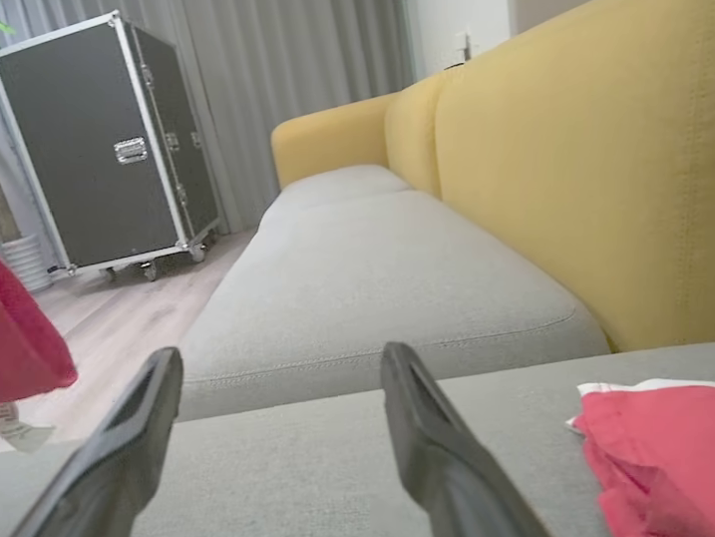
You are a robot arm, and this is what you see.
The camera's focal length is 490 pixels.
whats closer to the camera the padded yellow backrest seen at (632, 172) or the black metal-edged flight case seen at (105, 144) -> padded yellow backrest
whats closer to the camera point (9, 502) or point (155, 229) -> point (9, 502)
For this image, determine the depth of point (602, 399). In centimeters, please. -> 31.0
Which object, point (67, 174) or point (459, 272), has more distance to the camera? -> point (67, 174)
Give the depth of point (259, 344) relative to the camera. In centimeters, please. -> 61.2
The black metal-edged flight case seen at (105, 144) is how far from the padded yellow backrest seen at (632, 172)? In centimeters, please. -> 245.9
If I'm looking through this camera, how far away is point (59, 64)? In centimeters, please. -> 228.3
